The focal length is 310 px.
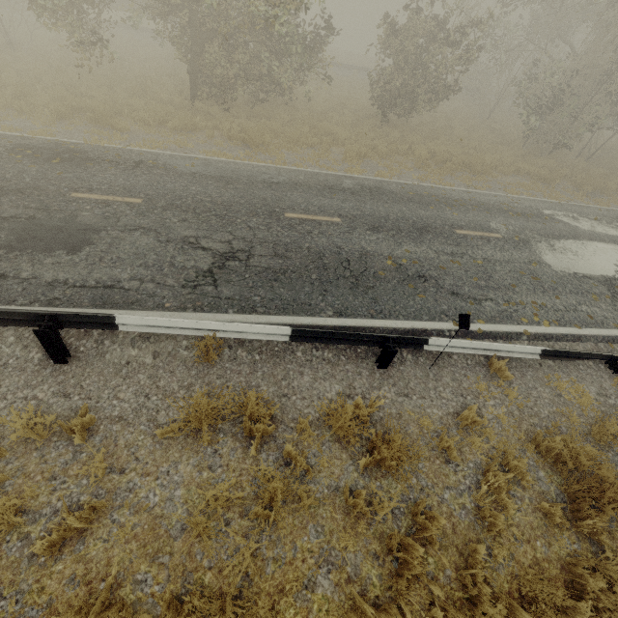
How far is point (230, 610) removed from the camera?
2.92m

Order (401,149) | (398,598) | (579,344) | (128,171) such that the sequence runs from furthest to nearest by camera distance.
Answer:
(401,149), (128,171), (579,344), (398,598)

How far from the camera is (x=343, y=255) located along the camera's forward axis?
7.24 meters

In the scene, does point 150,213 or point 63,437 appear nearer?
point 63,437

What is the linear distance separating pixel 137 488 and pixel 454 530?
3870 mm

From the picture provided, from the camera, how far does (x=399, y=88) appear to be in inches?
633

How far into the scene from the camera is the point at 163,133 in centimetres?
1162

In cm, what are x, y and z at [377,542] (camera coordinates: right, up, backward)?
(80, -274, -363)

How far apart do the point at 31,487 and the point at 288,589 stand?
120 inches

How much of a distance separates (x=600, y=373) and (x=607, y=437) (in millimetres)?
1800

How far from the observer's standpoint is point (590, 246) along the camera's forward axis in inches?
382

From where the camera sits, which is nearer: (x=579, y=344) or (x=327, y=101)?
(x=579, y=344)

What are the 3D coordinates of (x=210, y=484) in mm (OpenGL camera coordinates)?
(-1201, -2127, -3750)

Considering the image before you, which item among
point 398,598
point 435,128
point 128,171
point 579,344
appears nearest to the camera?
point 398,598

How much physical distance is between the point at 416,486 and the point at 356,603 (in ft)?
4.83

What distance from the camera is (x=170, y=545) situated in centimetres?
331

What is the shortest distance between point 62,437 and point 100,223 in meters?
4.63

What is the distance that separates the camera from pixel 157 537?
334 cm

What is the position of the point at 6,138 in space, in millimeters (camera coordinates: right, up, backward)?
(-8687, 4891, -8867)

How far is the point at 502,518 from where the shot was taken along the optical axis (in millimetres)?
3805

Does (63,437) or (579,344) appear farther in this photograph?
(579,344)

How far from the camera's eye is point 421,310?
6.40m

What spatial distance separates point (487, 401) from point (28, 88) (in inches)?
708
